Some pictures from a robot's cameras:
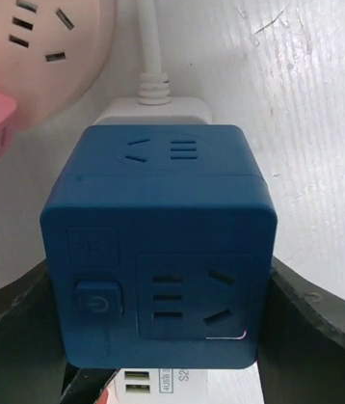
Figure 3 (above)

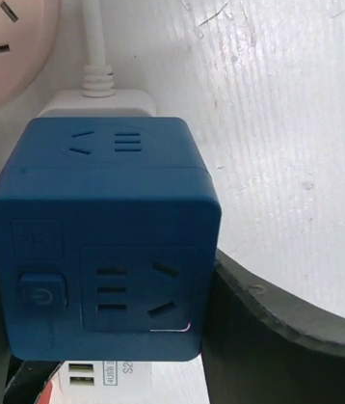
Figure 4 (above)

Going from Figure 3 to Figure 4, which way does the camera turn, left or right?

right

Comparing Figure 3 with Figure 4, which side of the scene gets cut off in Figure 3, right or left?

right

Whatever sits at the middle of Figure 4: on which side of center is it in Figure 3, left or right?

right

